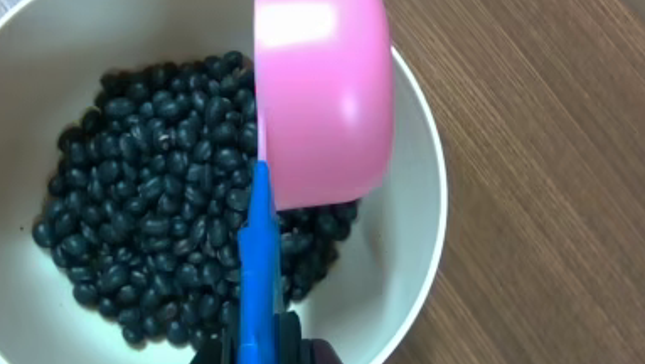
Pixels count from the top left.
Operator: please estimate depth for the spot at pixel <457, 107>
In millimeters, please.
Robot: Approx. 332 millimeters.
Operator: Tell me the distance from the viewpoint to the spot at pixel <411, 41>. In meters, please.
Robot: Approx. 0.336 meters.
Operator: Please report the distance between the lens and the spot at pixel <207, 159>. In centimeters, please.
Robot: Approx. 21.6 centimeters.
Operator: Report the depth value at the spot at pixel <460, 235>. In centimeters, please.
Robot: Approx. 30.9 centimeters.
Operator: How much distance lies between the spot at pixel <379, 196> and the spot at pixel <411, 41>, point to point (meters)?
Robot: Approx. 0.146 meters.
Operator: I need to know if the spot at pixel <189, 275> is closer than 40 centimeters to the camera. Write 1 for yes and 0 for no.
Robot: 1
